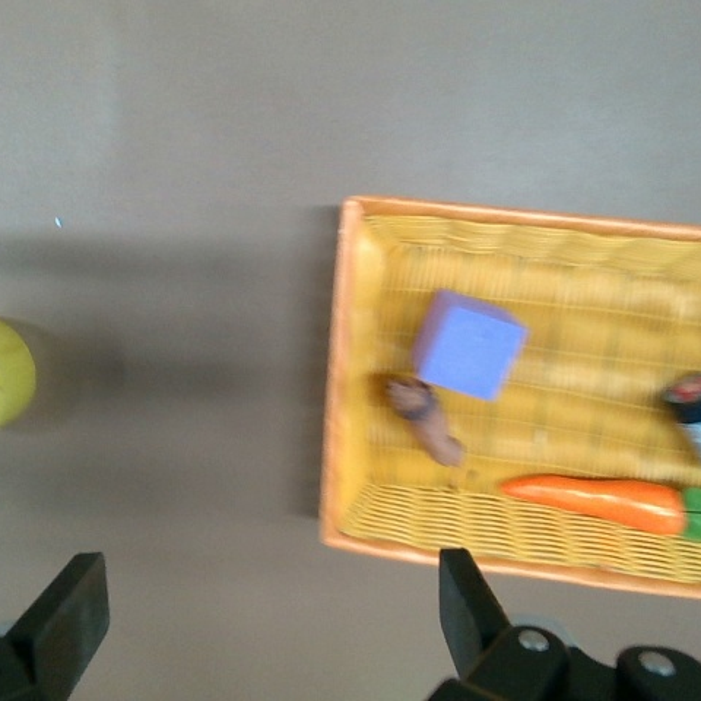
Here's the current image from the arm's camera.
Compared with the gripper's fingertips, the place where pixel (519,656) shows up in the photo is lower.
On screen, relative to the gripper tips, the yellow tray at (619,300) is higher.
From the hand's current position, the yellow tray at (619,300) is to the right.
